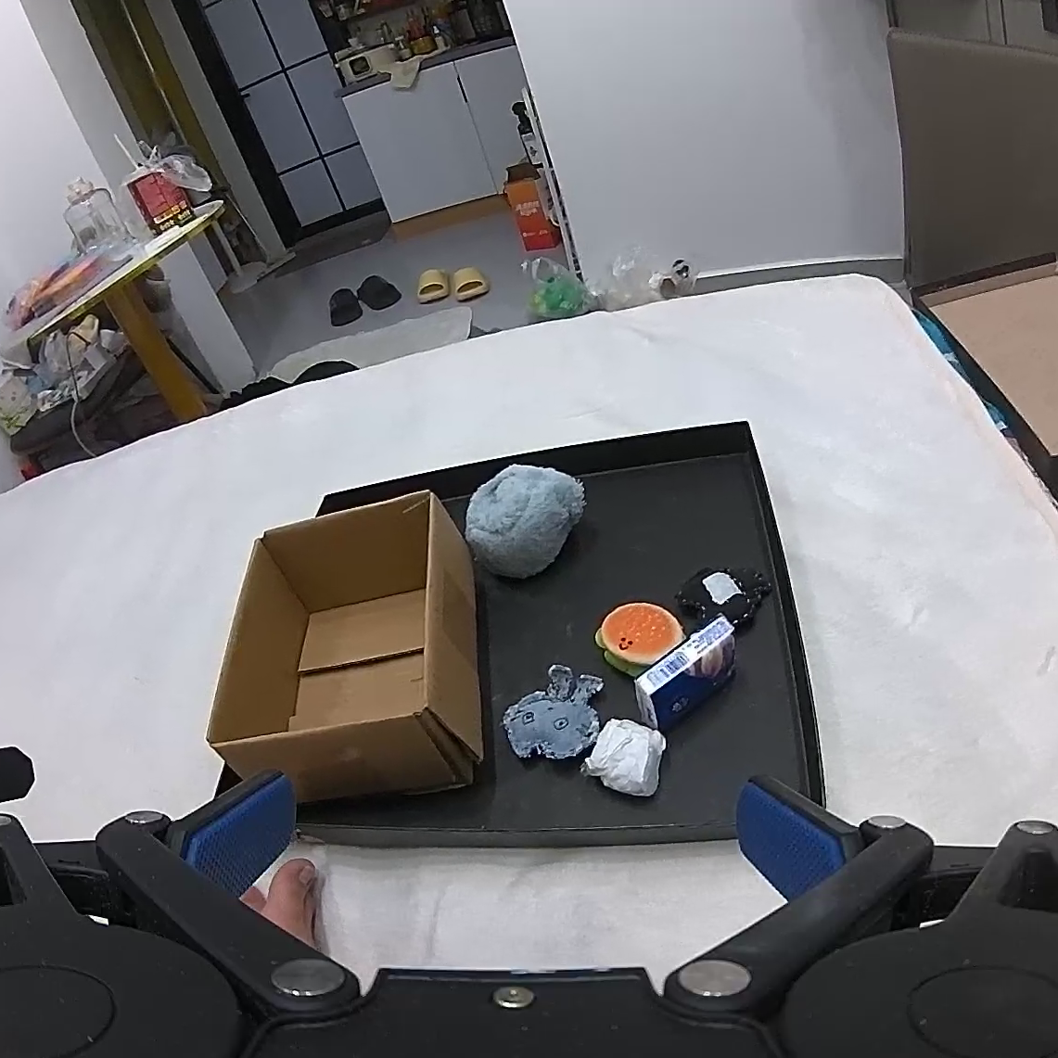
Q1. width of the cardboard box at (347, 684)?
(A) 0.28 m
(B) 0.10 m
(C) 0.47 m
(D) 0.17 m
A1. D

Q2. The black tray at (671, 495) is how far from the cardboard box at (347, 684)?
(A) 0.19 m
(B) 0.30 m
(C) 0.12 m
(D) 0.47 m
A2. B

